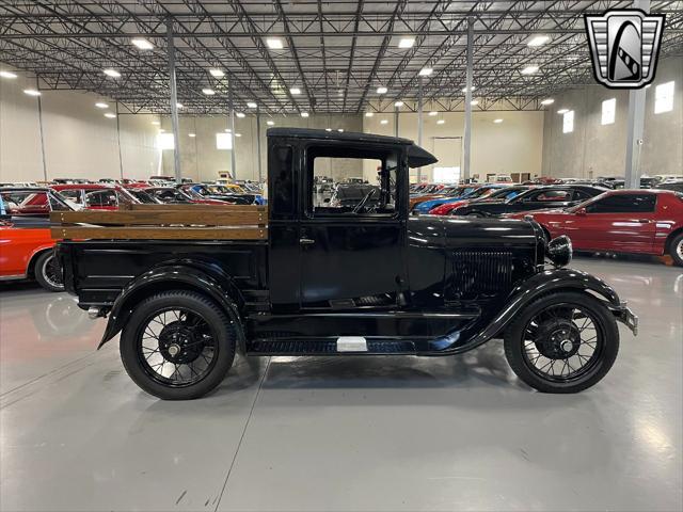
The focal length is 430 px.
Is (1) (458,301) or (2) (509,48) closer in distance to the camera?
(1) (458,301)

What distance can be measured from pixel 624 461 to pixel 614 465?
0.09 metres

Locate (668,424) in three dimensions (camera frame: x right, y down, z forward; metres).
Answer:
(2.17, 1.11, 2.86)

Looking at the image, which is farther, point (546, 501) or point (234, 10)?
point (234, 10)

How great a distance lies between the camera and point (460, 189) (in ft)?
49.6

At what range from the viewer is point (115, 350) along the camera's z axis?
13.7ft

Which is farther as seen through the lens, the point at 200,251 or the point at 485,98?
the point at 485,98

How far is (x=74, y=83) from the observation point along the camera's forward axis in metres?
26.5

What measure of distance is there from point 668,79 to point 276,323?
24776 mm

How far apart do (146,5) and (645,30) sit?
1505 centimetres

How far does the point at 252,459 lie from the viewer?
8.27 ft

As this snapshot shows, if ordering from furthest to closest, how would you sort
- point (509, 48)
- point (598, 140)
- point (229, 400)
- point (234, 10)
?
point (598, 140), point (509, 48), point (234, 10), point (229, 400)

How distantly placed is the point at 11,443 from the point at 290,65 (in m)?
24.0

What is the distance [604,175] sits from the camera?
2570 centimetres

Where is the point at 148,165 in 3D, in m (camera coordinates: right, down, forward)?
(-17.05, -7.98, 38.19)

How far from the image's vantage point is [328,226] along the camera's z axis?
3.14m

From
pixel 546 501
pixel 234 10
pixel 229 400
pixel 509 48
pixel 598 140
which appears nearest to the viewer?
pixel 546 501

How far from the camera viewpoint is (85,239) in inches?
126

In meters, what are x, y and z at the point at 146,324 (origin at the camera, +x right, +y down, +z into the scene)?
(-1.42, 0.50, 3.14)

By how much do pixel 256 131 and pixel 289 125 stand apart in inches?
130

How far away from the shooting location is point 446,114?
113 feet

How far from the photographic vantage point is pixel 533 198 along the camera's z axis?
35.3 feet

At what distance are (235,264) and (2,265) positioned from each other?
4.80 metres
